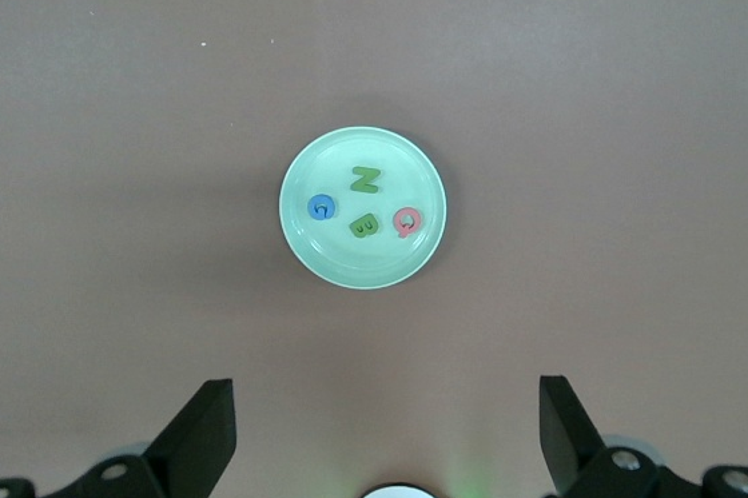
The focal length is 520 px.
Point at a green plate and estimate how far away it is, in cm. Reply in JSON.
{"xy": [362, 206], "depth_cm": 63.7}
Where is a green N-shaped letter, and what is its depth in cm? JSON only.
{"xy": [369, 175], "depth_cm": 62.9}
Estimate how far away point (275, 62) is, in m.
0.609
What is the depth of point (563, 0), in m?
0.590
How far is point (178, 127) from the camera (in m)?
0.625
